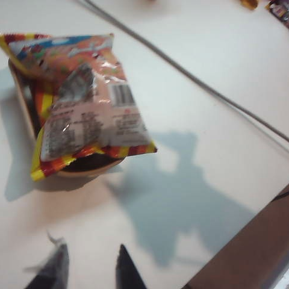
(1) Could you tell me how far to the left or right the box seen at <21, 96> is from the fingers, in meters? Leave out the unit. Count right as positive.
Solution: -0.103
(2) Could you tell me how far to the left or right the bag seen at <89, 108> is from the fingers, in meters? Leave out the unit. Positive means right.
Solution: -0.020
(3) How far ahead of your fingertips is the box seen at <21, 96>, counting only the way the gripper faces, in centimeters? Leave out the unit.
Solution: 23.1
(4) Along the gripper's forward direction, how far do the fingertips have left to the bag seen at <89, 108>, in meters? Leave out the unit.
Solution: 0.180
